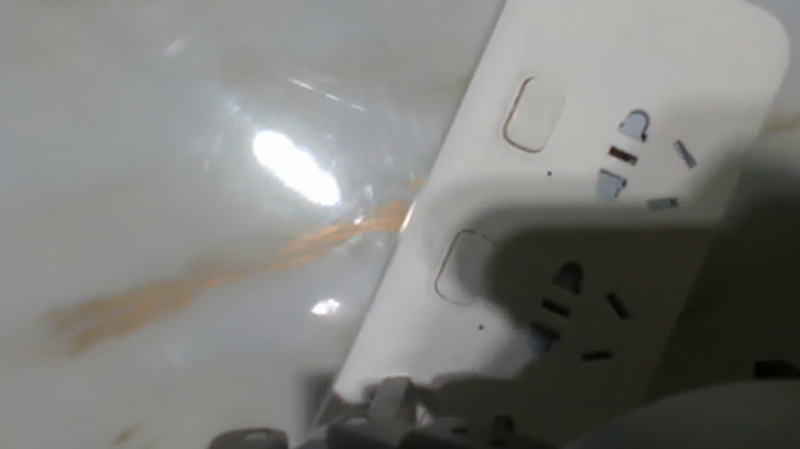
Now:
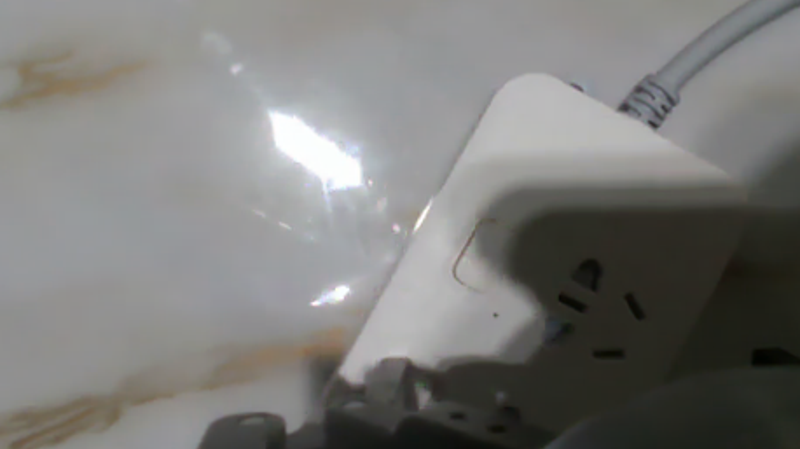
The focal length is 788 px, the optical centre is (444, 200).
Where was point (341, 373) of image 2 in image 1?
[336, 389]
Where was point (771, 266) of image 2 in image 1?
[732, 267]
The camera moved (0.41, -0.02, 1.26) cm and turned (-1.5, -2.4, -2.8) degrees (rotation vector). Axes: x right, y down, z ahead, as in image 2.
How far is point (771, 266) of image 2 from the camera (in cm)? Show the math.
Match in image 1: (732, 267)
Lens distortion: small
Corrected for the turn = (732, 267) rotated by (1.5, 2.4, 2.8) degrees = (766, 262)
Parallax in x = 766 - 771 = -5 px, too small to triangulate
Depth ~ 23.0 cm
